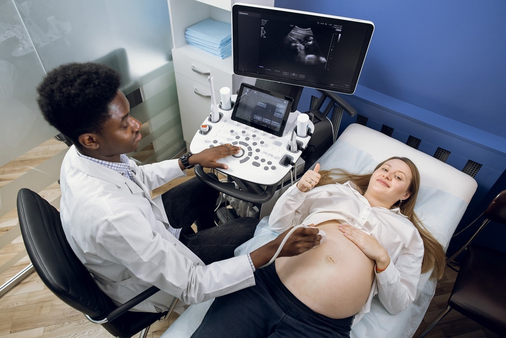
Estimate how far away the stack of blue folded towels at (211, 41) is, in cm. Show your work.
Opposite edges: (184, 37), (231, 37)
Real span ≈ 28.5 cm
Span in the image = 231 - 184 = 47 px
Focal length ≈ 320 px
Depth = focal length * real span / span in the image = 320 * 28.5 / 47 = 194.0 cm
